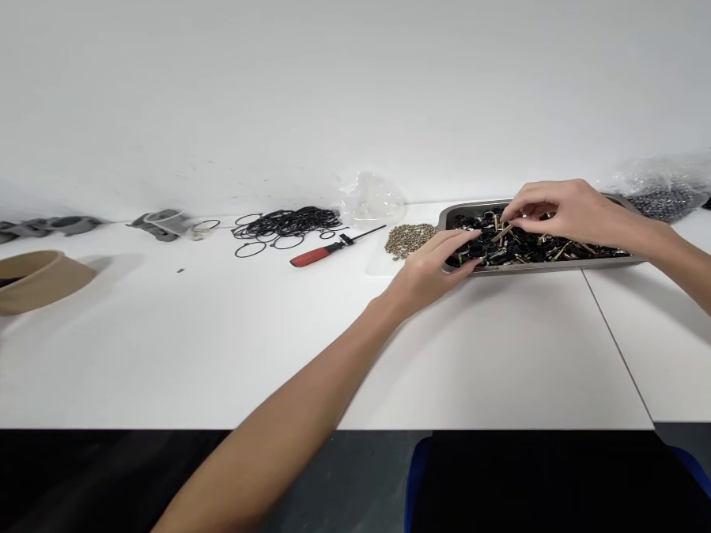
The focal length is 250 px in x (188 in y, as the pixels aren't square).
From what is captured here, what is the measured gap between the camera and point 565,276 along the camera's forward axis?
264 mm

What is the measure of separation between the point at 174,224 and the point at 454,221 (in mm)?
642

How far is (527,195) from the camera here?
196mm

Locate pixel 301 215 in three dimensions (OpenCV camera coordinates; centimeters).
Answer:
(-10.6, -14.6, 65.3)

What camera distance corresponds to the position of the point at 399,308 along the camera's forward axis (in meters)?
0.27

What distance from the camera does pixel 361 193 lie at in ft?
1.73

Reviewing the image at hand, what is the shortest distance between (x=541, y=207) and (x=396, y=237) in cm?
27.9

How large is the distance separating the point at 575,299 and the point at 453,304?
15.7 cm

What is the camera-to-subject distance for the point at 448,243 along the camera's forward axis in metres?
0.25

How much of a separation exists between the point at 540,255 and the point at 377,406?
0.29m

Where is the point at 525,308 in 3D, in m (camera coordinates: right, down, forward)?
(0.193, 0.069, 0.257)

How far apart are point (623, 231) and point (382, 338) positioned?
26.4cm

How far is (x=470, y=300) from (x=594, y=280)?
0.17 m

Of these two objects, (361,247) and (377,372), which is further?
(361,247)

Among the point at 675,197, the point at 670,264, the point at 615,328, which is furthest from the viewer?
the point at 675,197

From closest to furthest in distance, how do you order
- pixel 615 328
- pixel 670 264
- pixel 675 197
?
1. pixel 670 264
2. pixel 615 328
3. pixel 675 197

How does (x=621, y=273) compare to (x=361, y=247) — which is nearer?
(x=621, y=273)

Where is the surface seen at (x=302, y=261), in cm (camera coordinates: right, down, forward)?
(-7.8, -1.1, 49.5)

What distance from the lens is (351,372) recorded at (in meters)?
0.26

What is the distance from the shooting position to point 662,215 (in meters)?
0.24

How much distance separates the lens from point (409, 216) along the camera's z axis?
1.721 feet

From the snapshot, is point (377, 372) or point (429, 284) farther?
point (377, 372)

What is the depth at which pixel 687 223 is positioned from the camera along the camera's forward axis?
0.23 m
